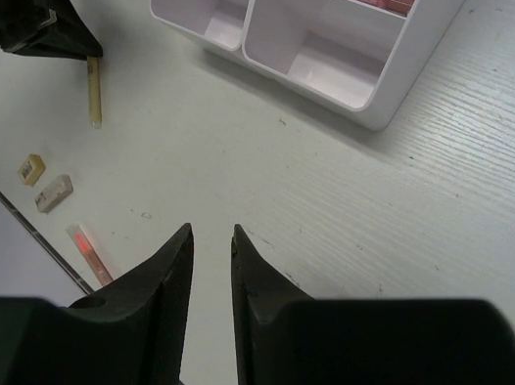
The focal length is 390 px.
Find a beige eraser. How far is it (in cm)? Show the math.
Location: (33, 166)
Edge pixels: (22, 181), (41, 158)
Size in pixels = sqrt((41 - 22)^2 + (181 - 158)^2) = 30 px
Physical size ≈ 3.7 cm
Depth = focal length * physical size / size in pixels = 390 * 3.7 / 30 = 48.1 cm
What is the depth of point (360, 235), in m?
0.278
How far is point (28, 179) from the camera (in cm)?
45.9
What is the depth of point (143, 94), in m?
0.389
